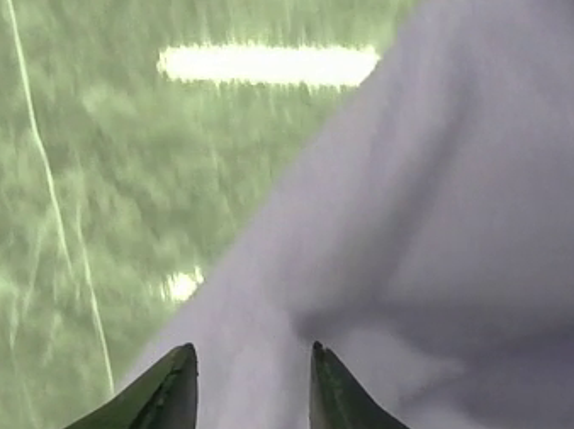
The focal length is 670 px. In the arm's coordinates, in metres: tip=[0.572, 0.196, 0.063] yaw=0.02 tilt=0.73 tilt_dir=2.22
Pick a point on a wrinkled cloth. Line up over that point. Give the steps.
Wrinkled cloth: at (539, 231)
Where the gripper would land: (303, 322)
Gap right in the picture ≈ 0.054 m
Gap up in the picture ≈ 0.029 m
Picture right, in the arm's axes = (cos(yaw), sin(yaw)) = (cos(0.02), sin(0.02)) = (1.000, 0.020)
Picture up, in the arm's axes = (-sin(yaw), cos(yaw)) = (-0.020, 1.000)
Move = gap right × picture right + gap up × picture up = 0.054 × (1.000, 0.020) + 0.029 × (-0.020, 1.000) = (0.053, 0.030) m
Goal = tip + move = (0.572, 0.196) + (0.053, 0.030) = (0.625, 0.226) m
Length of the move = √(0.053² + 0.030²) = 0.061 m
Lined up before the move (within 0.02 m)? 0.061 ≥ 0.02, so no
